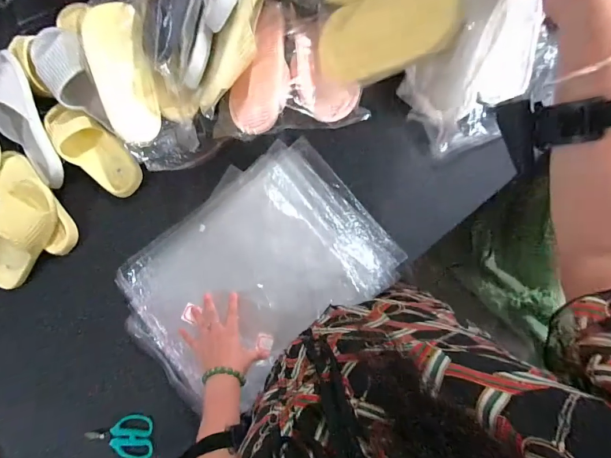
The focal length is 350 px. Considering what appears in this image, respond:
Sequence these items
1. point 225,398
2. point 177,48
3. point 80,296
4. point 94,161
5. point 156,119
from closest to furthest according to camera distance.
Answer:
point 225,398 → point 177,48 → point 156,119 → point 94,161 → point 80,296

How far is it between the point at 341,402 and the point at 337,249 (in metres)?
0.390

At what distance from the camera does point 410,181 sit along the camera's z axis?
0.690 meters

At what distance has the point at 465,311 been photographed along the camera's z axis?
3.407 feet

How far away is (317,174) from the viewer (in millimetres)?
661

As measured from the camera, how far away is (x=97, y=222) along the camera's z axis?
71.6 centimetres

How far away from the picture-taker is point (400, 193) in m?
0.701

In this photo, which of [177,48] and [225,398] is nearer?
[225,398]

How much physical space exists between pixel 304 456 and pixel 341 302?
38.6 cm

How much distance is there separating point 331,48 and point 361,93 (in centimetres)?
9.6

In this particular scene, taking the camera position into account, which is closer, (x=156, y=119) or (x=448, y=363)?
(x=448, y=363)

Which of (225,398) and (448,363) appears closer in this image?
(448,363)

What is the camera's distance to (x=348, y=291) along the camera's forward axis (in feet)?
2.053

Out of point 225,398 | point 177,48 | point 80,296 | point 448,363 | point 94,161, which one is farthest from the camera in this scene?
point 80,296

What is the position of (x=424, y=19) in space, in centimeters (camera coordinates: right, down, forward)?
(14.3, -25.3, 46.6)

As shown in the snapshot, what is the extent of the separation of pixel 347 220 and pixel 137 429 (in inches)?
22.48

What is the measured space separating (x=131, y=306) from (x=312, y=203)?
15.91 inches

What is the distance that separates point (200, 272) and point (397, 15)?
512 mm

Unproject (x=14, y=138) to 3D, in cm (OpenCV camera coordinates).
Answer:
(-60.7, -18.7, 70.1)

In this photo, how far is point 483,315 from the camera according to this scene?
101.2 centimetres

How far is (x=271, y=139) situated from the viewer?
679 mm

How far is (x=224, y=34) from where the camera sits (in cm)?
54.8

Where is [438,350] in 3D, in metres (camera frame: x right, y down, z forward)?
(0.101, 0.093, 0.273)
